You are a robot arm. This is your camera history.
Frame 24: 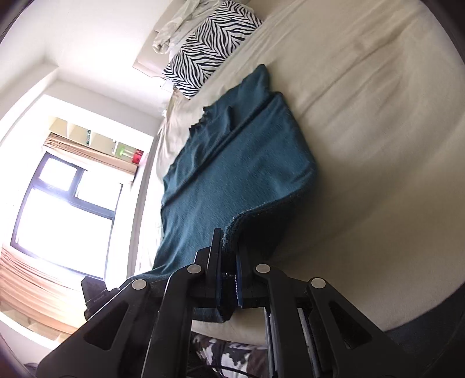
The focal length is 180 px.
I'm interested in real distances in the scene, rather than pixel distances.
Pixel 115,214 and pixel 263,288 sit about 283 cm from each other.
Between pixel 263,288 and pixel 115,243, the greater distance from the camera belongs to pixel 115,243.
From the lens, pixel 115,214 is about 231 cm away.
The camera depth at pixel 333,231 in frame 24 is 15 cm.
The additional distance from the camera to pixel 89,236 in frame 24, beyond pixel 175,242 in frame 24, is 150 cm.
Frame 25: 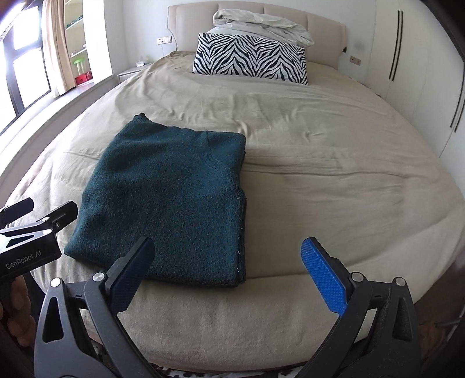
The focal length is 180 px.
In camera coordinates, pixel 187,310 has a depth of 15 cm.
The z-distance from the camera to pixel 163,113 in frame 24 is 214 cm.
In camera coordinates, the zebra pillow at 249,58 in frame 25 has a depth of 73 cm.
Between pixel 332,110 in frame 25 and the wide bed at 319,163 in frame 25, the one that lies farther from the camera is pixel 332,110 in frame 25.
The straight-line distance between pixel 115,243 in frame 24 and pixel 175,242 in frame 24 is 224 cm.
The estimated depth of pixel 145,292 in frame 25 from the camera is 16 cm.
